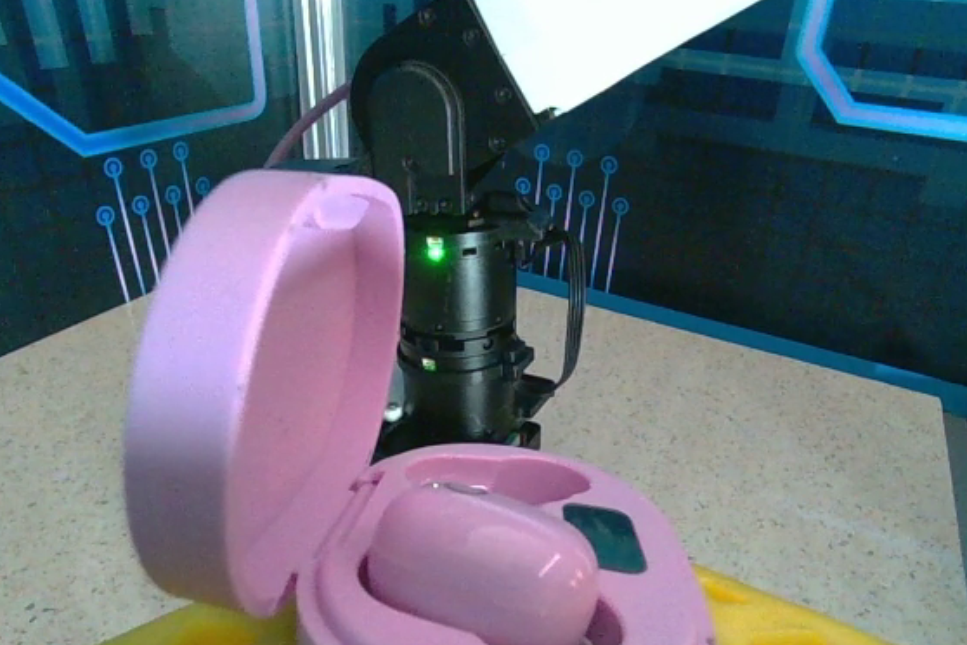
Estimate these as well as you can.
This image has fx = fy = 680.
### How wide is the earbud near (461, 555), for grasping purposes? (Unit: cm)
Around 1.2 cm.

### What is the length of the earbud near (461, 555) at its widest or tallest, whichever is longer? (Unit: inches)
Around 0.8 in.

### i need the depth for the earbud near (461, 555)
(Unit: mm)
Around 55 mm.

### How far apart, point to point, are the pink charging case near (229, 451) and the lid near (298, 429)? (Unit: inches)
Around 1.4 in.

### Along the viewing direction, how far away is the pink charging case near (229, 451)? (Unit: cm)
Around 4.3 cm.

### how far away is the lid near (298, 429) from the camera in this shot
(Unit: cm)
Around 7.8 cm.

